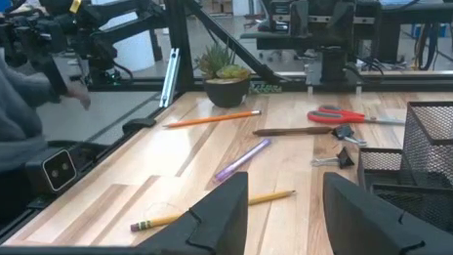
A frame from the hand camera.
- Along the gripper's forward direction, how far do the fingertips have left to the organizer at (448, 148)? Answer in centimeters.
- About 16.0cm.
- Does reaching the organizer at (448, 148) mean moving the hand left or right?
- Right.
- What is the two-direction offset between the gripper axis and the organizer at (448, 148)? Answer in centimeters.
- 15.9cm to the right, then 5.8cm down.
